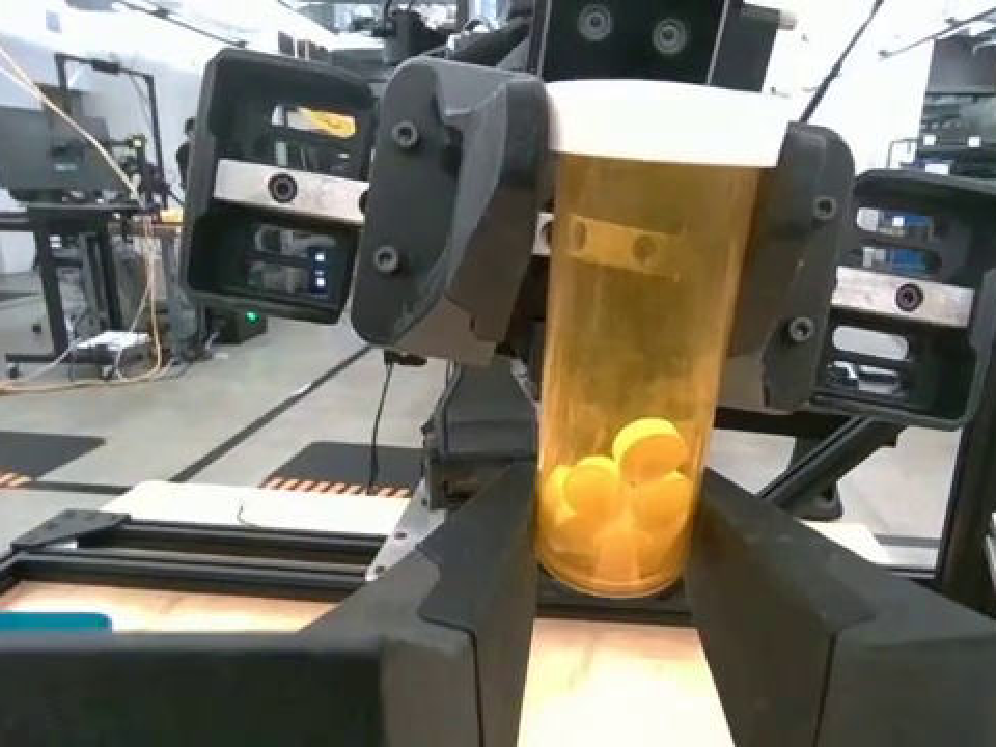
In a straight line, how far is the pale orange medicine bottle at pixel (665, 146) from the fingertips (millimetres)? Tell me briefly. 59 millimeters from the fingertips.
